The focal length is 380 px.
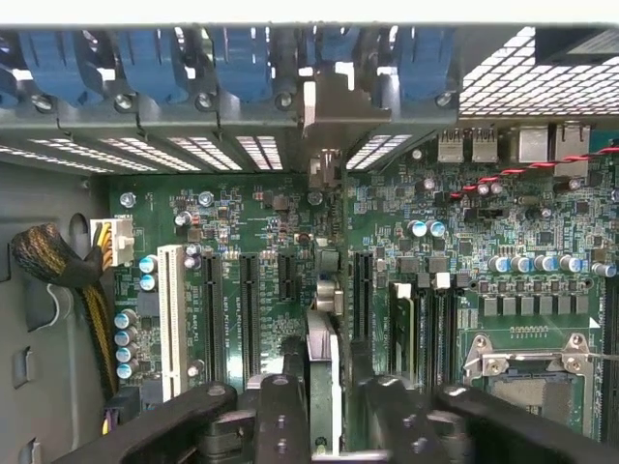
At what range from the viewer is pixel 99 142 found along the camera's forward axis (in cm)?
11.5

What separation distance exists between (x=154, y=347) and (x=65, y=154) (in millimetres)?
118

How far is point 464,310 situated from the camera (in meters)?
0.211

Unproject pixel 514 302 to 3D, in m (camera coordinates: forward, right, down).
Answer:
(0.205, 0.112, 0.036)

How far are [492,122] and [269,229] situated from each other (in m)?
0.121

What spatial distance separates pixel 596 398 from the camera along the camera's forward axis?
8.52 inches

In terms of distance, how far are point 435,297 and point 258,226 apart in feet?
0.335

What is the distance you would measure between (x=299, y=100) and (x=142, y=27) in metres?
0.046

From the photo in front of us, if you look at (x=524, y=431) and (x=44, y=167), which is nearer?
(x=524, y=431)

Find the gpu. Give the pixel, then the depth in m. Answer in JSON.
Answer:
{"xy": [326, 359], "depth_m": 0.133}

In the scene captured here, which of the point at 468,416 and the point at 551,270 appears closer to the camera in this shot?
the point at 468,416

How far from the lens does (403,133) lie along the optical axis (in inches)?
4.34

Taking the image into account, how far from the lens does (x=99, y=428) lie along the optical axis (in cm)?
20.0

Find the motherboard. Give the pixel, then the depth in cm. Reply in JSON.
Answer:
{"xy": [484, 291], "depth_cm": 21.1}

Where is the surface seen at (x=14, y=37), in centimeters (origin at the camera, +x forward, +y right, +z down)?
(8.4, -6.5, -4.4)

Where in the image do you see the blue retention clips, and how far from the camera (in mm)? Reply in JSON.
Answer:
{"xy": [243, 63], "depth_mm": 82}

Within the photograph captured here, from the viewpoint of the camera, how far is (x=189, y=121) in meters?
0.097

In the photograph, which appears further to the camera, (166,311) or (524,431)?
(166,311)

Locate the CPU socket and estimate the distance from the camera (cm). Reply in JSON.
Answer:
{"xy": [537, 371], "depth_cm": 21.3}

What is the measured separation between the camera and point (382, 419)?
0.282 ft

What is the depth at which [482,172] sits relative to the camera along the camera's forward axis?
0.678ft
